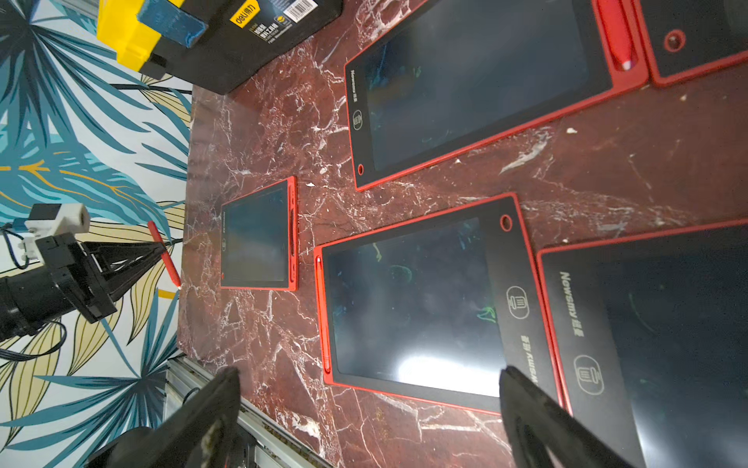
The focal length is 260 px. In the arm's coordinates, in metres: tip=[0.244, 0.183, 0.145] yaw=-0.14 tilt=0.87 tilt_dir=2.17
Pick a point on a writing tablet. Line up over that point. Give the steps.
Writing tablet: at (648, 298)
Where the gripper would land: (478, 324)
Offset right in the picture: about 0.091 m
Offset up in the picture: about 0.024 m
Picture right, in the arm's axes = (cos(yaw), sin(yaw)) = (cos(-0.14), sin(-0.14)) = (0.990, -0.140)
Picture up, in the arm's axes = (-sin(yaw), cos(yaw)) = (0.140, 0.990)
Move = offset right * picture right + offset up * picture up = 0.091 * (0.990, -0.140) + 0.024 * (0.140, 0.990) = (0.093, 0.011) m
Target = tip + move = (0.244, 0.183) + (0.093, 0.011) = (0.337, 0.194) m
Length of the move = sqrt(0.093^2 + 0.011^2) = 0.094 m
Lined up already (within 0.02 m)? 0.094 >= 0.02, so no
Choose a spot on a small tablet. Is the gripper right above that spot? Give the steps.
Small tablet: at (258, 218)
Where the gripper would land: (478, 324)
Offset right in the picture: about -0.318 m
Offset up in the picture: about 0.110 m
Picture right, in the arm's axes = (cos(yaw), sin(yaw)) = (cos(-0.14), sin(-0.14)) = (0.990, -0.140)
Picture up, in the arm's axes = (-sin(yaw), cos(yaw)) = (0.140, 0.990)
Move = offset right * picture right + offset up * picture up = -0.318 * (0.990, -0.140) + 0.110 * (0.140, 0.990) = (-0.299, 0.153) m
Target = tip + move = (0.244, 0.183) + (-0.299, 0.153) = (-0.055, 0.336) m
Length of the move = sqrt((-0.299)^2 + 0.153^2) = 0.336 m
Lined up (within 0.02 m)? 0.336 >= 0.02, so no
